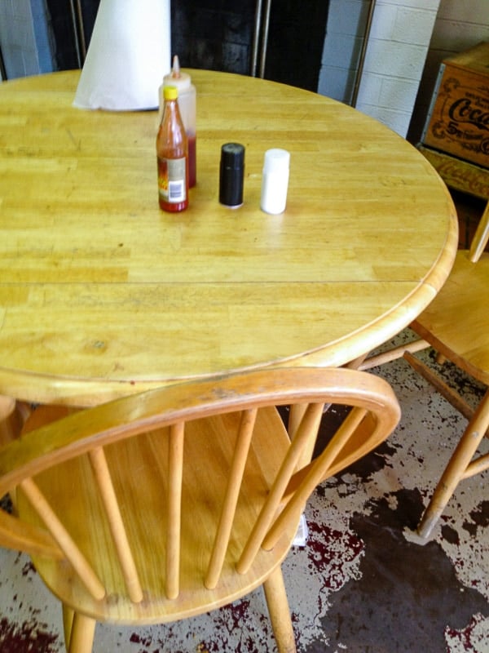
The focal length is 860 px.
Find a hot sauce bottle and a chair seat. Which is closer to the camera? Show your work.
Hot sauce bottle: at (186, 112), depth ≈ 129.3 cm
Chair seat: at (150, 517), depth ≈ 116.3 cm
Comparison: 116.3 < 129.3
Closer to the camera: chair seat
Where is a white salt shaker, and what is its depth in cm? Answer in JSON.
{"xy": [275, 180], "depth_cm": 125.0}
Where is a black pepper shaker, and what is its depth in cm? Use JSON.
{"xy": [231, 175], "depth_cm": 125.3}
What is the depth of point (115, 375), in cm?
101.1
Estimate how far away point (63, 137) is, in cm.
144.3
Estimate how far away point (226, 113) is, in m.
1.57
